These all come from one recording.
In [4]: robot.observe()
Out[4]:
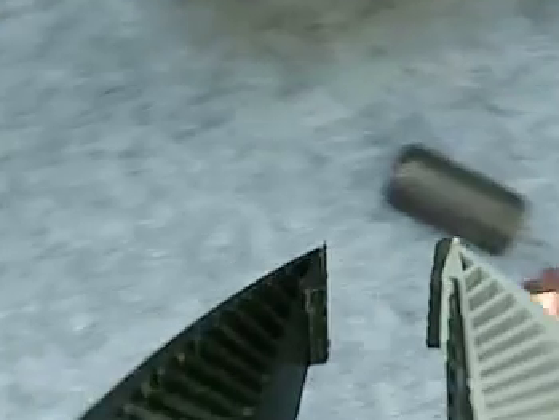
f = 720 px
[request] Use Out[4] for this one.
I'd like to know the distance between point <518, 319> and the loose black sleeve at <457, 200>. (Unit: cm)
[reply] It comes to 7.3 cm.
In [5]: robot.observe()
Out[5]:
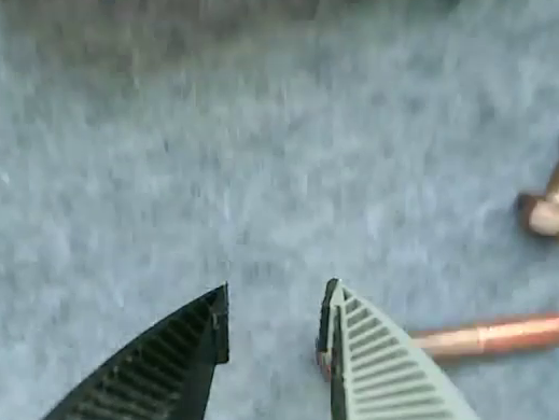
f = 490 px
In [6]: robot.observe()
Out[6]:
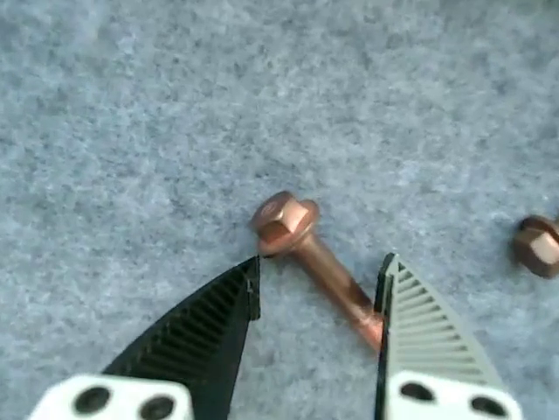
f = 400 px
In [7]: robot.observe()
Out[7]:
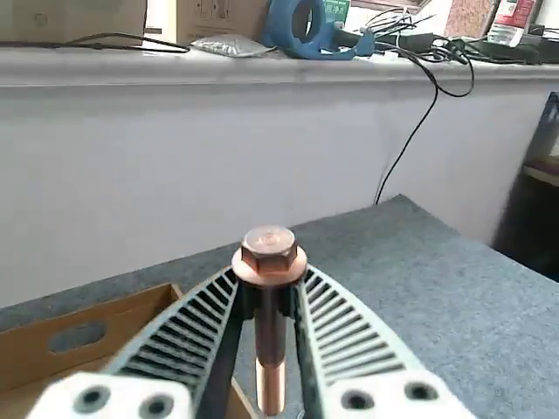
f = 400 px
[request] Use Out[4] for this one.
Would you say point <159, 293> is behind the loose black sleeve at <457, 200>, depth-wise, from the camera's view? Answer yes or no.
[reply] yes
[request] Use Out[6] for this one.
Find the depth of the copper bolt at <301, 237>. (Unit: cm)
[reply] 10.3 cm.
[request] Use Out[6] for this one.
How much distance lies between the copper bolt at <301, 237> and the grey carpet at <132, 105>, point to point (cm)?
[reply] roughly 5.4 cm
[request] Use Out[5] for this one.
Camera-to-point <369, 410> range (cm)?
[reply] Approximately 8.4 cm.
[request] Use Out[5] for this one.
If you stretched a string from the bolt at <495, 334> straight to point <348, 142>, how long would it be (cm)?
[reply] I'd say 6.7 cm.
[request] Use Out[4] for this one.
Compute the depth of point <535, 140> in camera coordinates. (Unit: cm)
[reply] Looks like 17.2 cm.
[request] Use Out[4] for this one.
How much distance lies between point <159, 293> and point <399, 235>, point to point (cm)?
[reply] Close to 6.9 cm.
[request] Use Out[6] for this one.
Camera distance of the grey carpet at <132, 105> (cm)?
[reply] The depth is 9.8 cm.
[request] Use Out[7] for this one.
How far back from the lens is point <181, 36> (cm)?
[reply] I'd estimate 40.3 cm.
